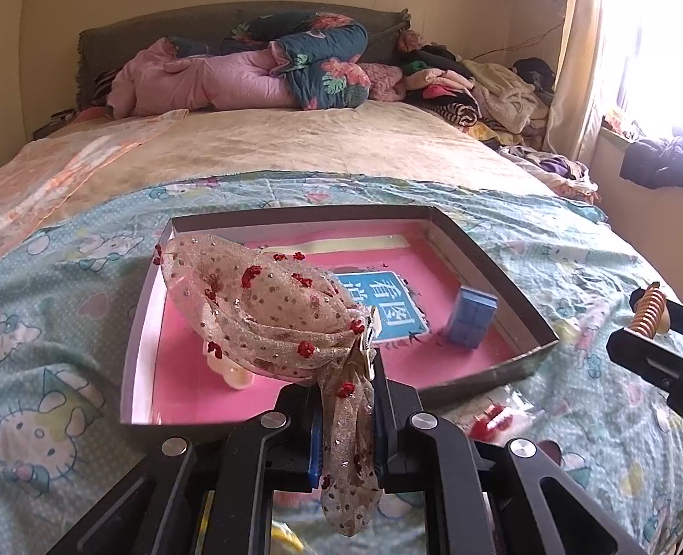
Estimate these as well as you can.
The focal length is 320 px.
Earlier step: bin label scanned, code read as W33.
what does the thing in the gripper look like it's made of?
thin sheer fabric
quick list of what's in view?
bed, bedding, open shallow box, sheer cloth, small blue block, pile of clothes, curtain, gripper
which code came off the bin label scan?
W33
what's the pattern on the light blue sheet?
It has a cartoon print with white kitty-like characters.
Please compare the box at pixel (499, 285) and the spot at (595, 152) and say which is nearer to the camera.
The closer one is the box at pixel (499, 285).
